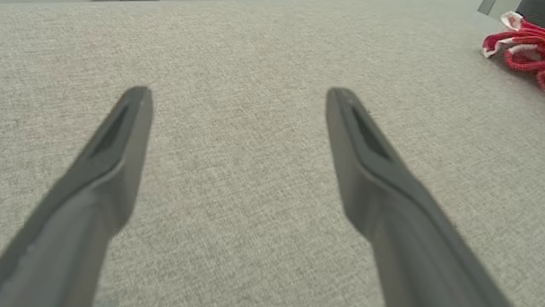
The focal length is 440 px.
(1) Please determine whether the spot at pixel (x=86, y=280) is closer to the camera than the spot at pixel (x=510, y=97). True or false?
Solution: True
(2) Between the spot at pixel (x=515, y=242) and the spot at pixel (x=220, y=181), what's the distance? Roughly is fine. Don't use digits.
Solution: Fifteen centimetres
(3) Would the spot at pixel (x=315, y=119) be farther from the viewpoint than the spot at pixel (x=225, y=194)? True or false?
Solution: True
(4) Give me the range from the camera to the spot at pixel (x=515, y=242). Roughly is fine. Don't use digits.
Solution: Twenty-three centimetres
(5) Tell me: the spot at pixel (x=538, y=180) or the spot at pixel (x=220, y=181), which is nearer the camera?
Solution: The spot at pixel (x=220, y=181)
